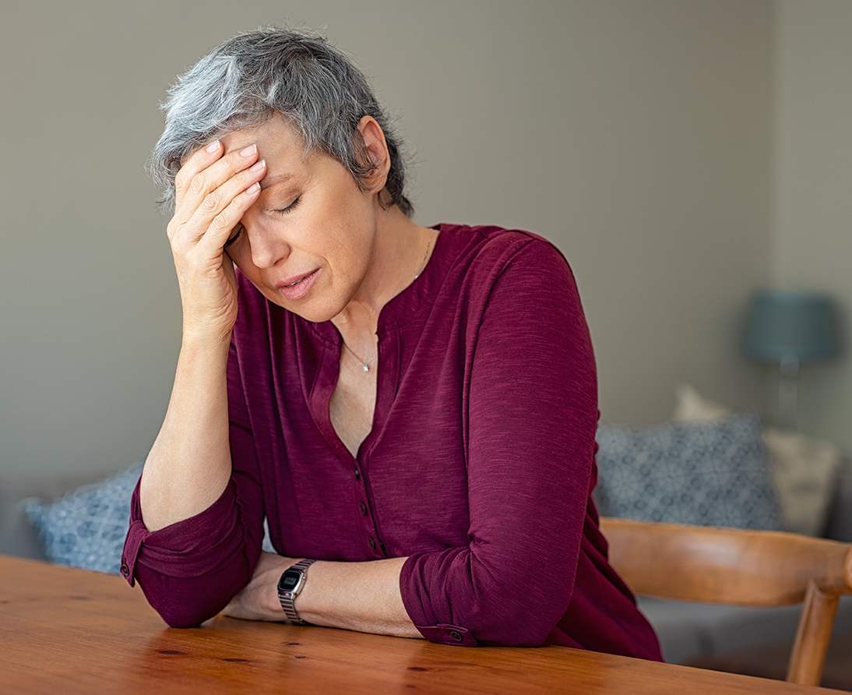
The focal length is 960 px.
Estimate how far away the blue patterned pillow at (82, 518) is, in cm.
219.3
